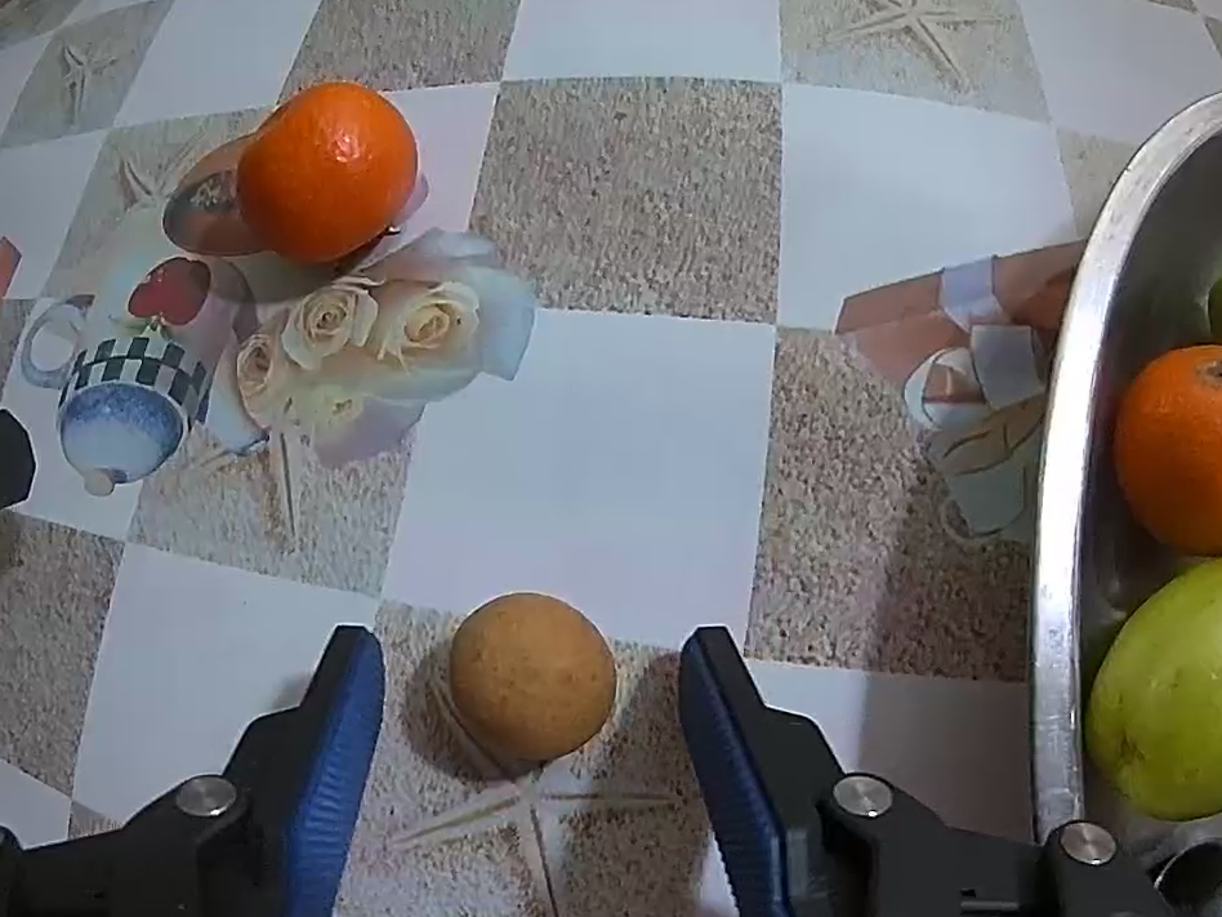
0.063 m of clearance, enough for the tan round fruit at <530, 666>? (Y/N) Y.
